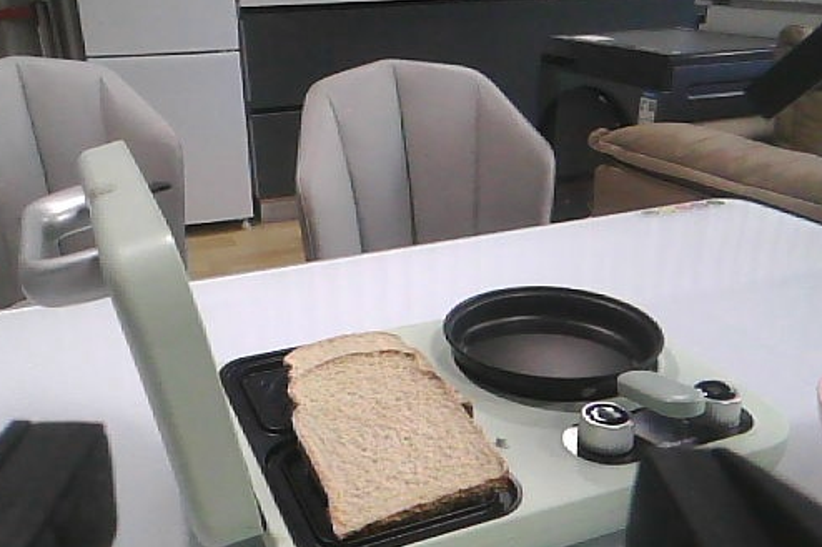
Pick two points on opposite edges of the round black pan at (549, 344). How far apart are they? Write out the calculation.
True span ≈ 15.5 cm
Opposite edges: (445, 335), (659, 352)
Apparent span = √((659 - 445)² + (352 - 335)²) = 215 px
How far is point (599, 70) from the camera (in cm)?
229.9
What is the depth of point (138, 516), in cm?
54.9
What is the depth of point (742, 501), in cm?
9.1
